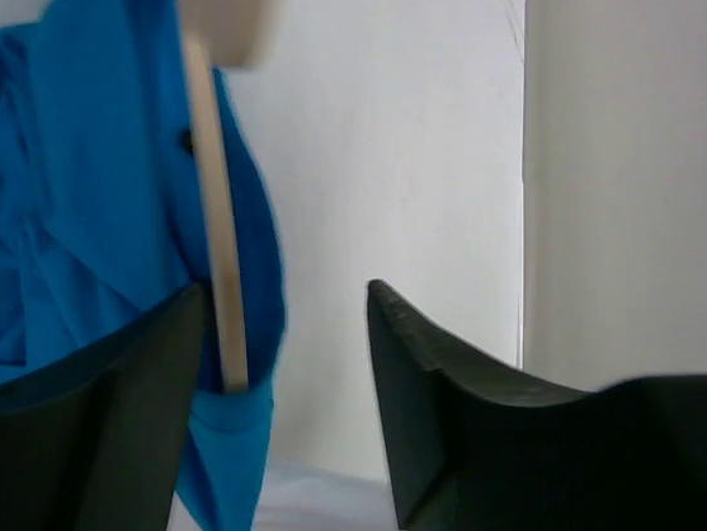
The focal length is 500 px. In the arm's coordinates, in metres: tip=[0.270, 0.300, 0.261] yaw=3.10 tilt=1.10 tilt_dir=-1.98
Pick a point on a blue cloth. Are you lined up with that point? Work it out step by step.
Blue cloth: at (23, 273)
Going straight down, the gripper lands at: (98, 291)
Offset right in the picture ≈ -0.050 m
Offset up in the picture ≈ 0.011 m
Picture right, in the arm's axes = (cos(yaw), sin(yaw)) = (cos(3.10), sin(3.10)) = (-0.999, 0.042)
Picture up, in the arm's axes = (-sin(yaw), cos(yaw)) = (-0.042, -0.999)
Move = offset right · picture right + offset up · picture up = -0.050 · (-0.999, 0.042) + 0.011 · (-0.042, -0.999) = (0.049, -0.013) m
New position = tip + move = (0.270, 0.300) + (0.049, -0.013) = (0.319, 0.287) m
Length of the move = √(0.049² + (-0.013)²) = 0.051 m
Lined up (within 0.02 m)? 0.051 ≥ 0.02, so no
